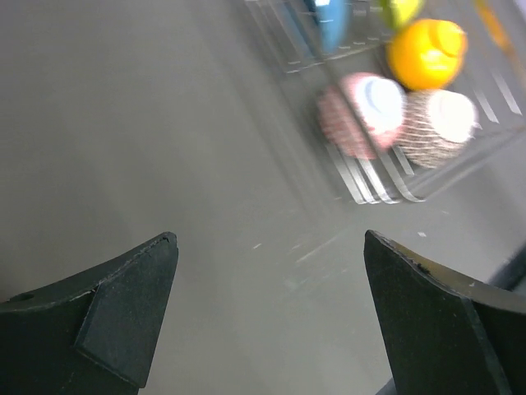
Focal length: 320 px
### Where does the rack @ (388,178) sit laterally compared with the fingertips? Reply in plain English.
I need to move sideways to line up with the rack @ (388,178), and the move is 6.7 in to the right.

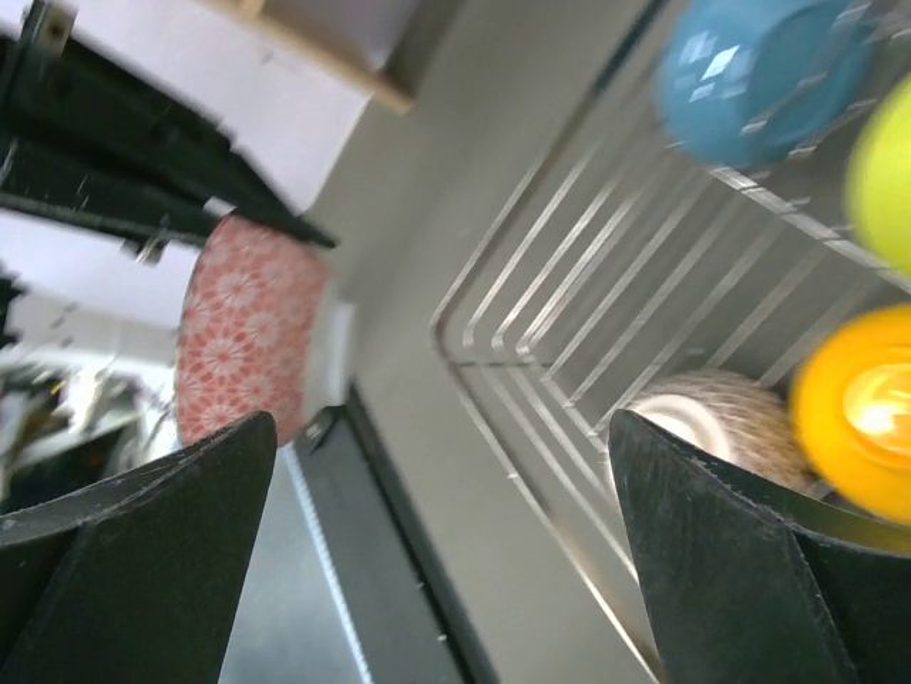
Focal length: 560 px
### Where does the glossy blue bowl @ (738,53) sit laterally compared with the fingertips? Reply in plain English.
I need to move sideways to line up with the glossy blue bowl @ (738,53), and the move is 6.0 in to the right.

